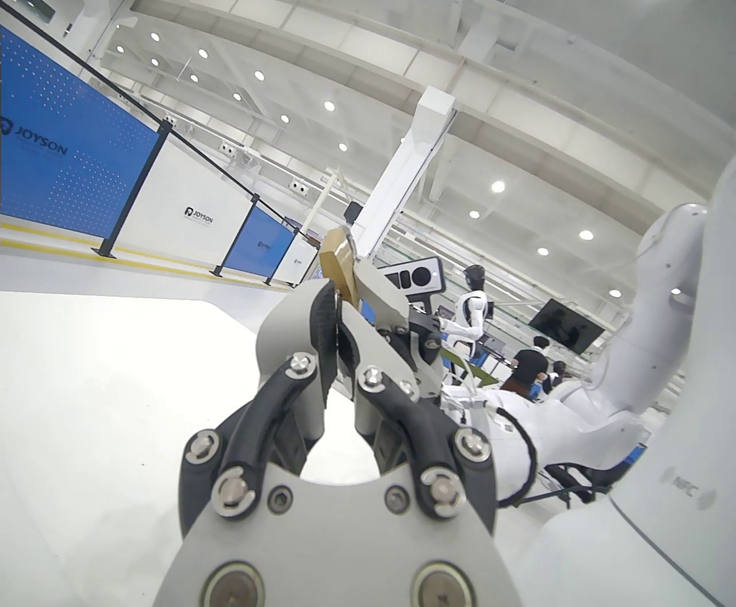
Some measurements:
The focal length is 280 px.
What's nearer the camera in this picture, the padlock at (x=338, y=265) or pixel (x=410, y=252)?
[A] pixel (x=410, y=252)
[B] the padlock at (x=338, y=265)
[B] the padlock at (x=338, y=265)
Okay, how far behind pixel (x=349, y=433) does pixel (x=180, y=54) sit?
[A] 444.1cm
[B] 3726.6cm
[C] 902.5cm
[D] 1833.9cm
[A] 444.1cm
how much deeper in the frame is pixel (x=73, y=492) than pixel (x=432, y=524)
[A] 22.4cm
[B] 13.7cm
[B] 13.7cm
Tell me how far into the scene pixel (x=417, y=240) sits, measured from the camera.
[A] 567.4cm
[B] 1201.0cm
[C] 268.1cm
[A] 567.4cm
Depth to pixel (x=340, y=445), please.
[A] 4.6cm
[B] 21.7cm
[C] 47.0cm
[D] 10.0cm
[C] 47.0cm
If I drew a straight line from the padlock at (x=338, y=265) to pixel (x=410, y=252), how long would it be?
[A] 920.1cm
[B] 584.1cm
[B] 584.1cm
